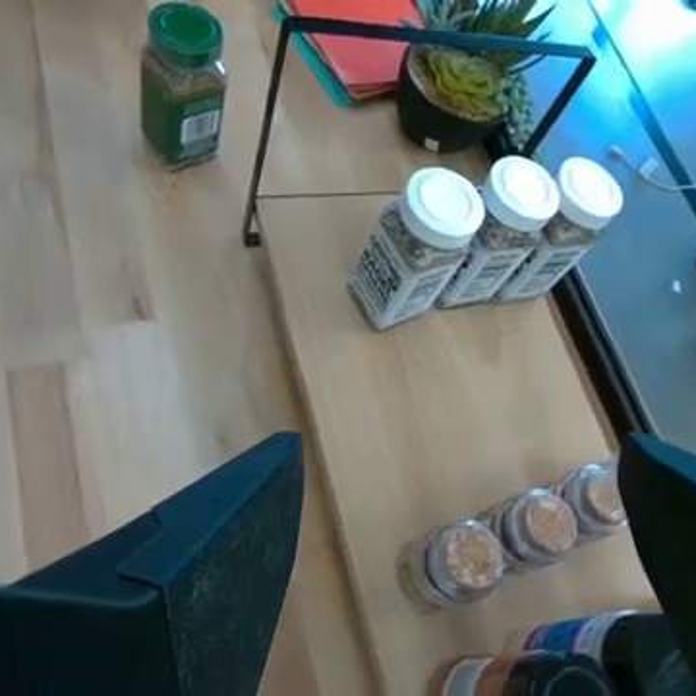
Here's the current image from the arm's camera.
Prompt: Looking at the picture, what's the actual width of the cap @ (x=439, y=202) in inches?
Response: 1.7 in

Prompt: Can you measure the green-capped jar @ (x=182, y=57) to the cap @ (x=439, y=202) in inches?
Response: 7.6 in

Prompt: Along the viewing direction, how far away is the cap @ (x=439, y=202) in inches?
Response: 12.9 in

